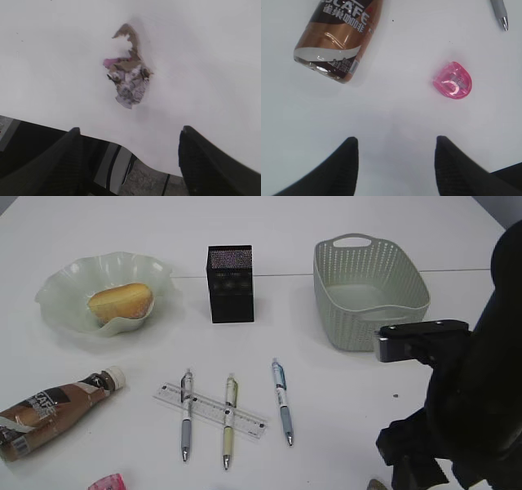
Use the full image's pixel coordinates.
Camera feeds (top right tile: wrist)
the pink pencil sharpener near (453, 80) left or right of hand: Right
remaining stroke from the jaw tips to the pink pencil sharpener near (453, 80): 13.2 centimetres
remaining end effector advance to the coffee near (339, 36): 8.7 centimetres
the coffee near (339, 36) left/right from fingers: Left: 4.9 centimetres
